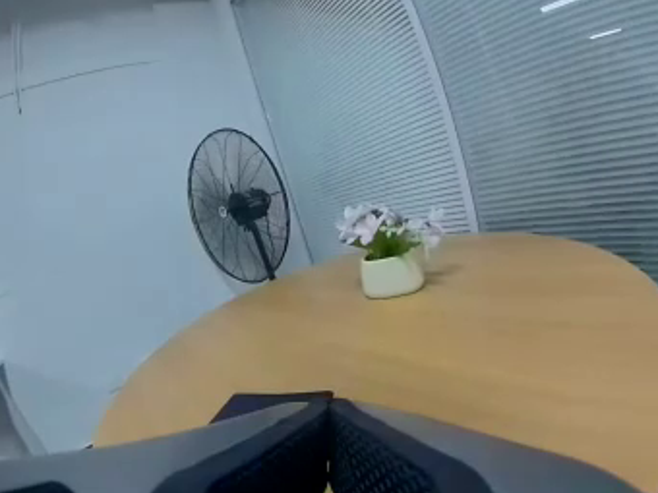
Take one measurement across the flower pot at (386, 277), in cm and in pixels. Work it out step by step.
True size ≈ 11.5 cm
Edge pixels: (363, 281), (422, 271)
Size in the image = sqrt((422 - 363)^2 + (281 - 271)^2) = 60 px
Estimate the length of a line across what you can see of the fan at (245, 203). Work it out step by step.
True size ≈ 47.2 cm
Edge pixels: (192, 213), (286, 197)
Size in the image = sqrt((286 - 192)^2 + (213 - 197)^2) = 95 px
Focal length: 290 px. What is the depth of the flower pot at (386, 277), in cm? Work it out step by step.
Depth = focal length * true size / size in the image = 290 * 11.5 / 60 = 55.6 cm
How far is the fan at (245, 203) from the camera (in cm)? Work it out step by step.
Depth = focal length * true size / size in the image = 290 * 47.2 / 95 = 144.1 cm
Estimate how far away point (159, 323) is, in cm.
149.6
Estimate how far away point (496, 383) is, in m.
0.259
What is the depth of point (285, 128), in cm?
152.6
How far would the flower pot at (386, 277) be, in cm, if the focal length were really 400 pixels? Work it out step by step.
Depth = focal length * true size / size in the image = 400 * 11.5 / 60 = 76.7 cm
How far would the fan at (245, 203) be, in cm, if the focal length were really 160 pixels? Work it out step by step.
Depth = focal length * true size / size in the image = 160 * 47.2 / 95 = 79.5 cm
